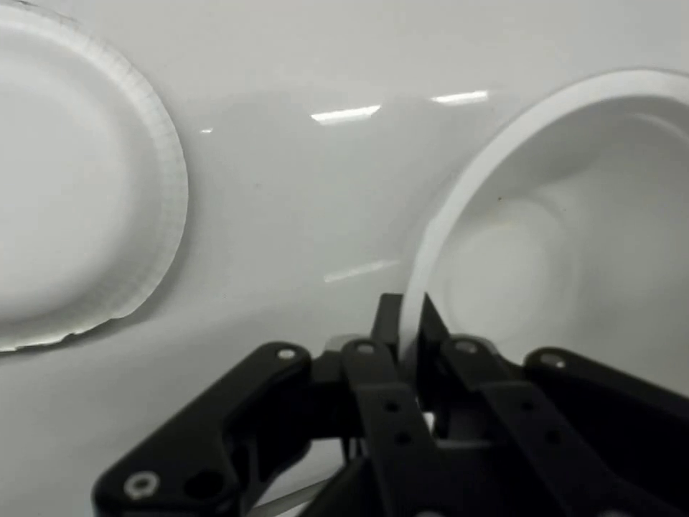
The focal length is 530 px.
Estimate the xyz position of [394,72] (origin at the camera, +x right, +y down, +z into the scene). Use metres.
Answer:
(0.027, -0.103, 0.296)

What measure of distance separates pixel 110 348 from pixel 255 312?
7.8cm

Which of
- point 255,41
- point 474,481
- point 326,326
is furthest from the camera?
point 326,326

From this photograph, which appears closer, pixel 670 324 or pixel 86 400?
pixel 670 324

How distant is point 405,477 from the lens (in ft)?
0.26

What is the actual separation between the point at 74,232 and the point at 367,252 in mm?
165

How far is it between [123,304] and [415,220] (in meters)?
0.17

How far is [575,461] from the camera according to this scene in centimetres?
8.3

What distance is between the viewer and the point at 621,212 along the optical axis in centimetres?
20.1

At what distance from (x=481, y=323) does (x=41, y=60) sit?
0.665 ft

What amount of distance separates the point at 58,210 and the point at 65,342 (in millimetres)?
82

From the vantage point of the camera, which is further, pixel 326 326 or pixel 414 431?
pixel 326 326

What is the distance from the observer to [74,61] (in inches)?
8.30

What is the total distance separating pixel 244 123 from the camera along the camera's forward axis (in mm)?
265

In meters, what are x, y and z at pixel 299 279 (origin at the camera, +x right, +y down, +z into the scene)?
(-0.026, 0.012, 0.300)

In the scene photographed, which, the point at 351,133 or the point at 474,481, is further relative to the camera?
the point at 351,133

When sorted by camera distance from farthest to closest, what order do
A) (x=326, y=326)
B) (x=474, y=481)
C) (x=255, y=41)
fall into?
(x=326, y=326) → (x=255, y=41) → (x=474, y=481)

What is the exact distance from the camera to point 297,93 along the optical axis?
274 millimetres

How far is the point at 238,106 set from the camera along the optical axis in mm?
262

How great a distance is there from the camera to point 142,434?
28.0 cm

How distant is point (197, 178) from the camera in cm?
26.1

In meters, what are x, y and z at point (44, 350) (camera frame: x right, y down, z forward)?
(-0.147, 0.045, 0.247)

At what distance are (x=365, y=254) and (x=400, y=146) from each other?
66 millimetres
